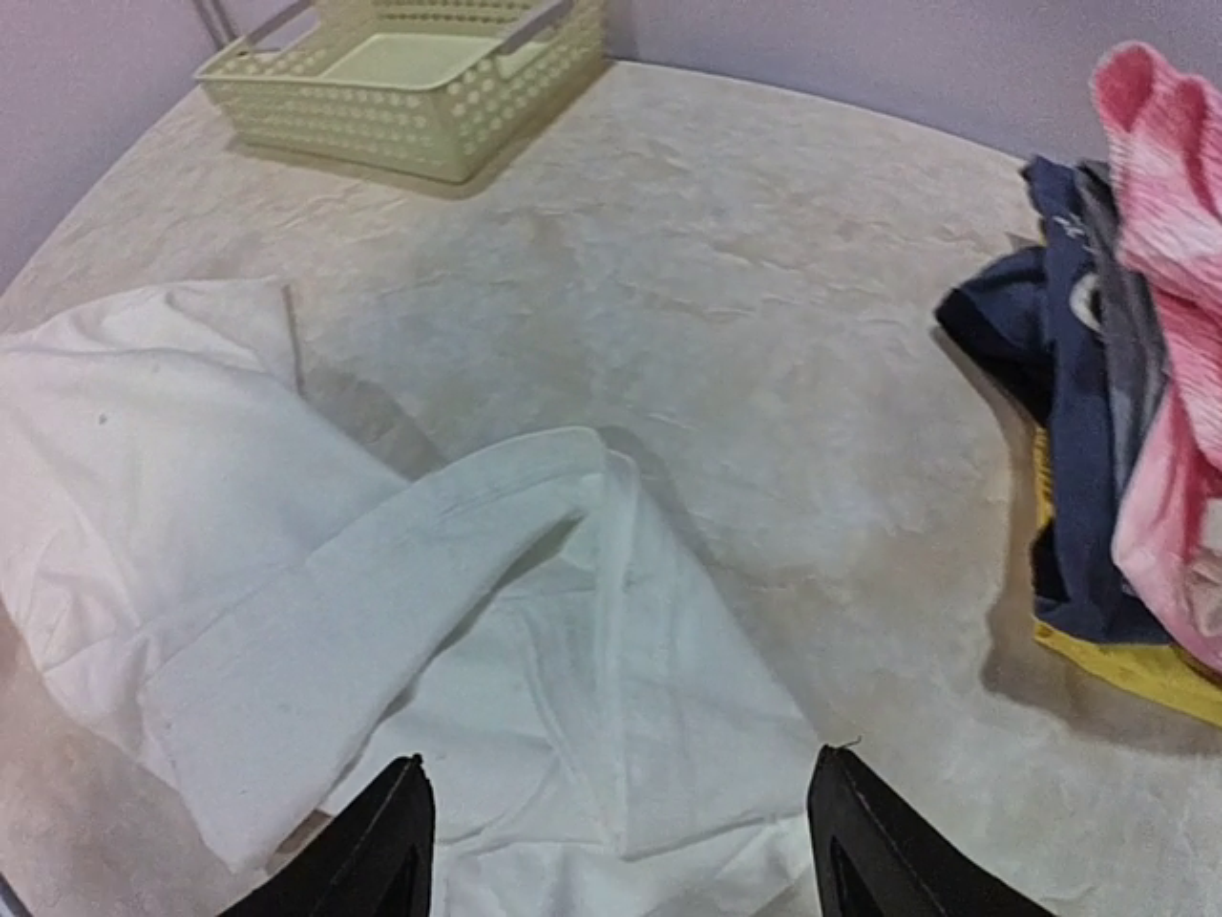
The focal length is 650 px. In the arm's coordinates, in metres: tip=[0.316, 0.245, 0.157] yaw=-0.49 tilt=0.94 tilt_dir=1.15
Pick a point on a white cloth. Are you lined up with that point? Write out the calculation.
White cloth: pixel (226, 587)
Spot straight below the gripper: (659, 786)
Offset right in the image ≈ -0.187 m
Offset up in the image ≈ 0.074 m
Image right, in the arm's axes = (cos(yaw), sin(yaw)) = (cos(-0.49), sin(-0.49)) = (0.882, -0.471)
Image up, in the arm's axes = (-sin(yaw), cos(yaw)) = (0.471, 0.882)
Move = offset right · image right + offset up · image up = -0.187 · (0.882, -0.471) + 0.074 · (0.471, 0.882) = (-0.130, 0.153) m
Target = tip + move = (0.316, 0.245) + (-0.130, 0.153) = (0.186, 0.398) m
Distance to move = √((-0.130)² + 0.153²) = 0.201 m
Lined up (within 0.02 m)? 0.201 ≥ 0.02, so no
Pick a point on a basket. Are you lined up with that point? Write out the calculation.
Basket: pixel (384, 104)
Spot straight below the gripper: (659, 786)
Offset right in the image ≈ -0.144 m
Offset up in the image ≈ 0.356 m
Image right, in the arm's axes = (cos(yaw), sin(yaw)) = (cos(-0.49), sin(-0.49)) = (0.882, -0.471)
Image up, in the arm's axes = (-sin(yaw), cos(yaw)) = (0.471, 0.882)
Move = offset right · image right + offset up · image up = -0.144 · (0.882, -0.471) + 0.356 · (0.471, 0.882) = (0.041, 0.382) m
Target = tip + move = (0.316, 0.245) + (0.041, 0.382) = (0.357, 0.627) m
Distance to move = √(0.041² + 0.382²) = 0.384 m
Lined up (within 0.02 m)? 0.384 ≥ 0.02, so no
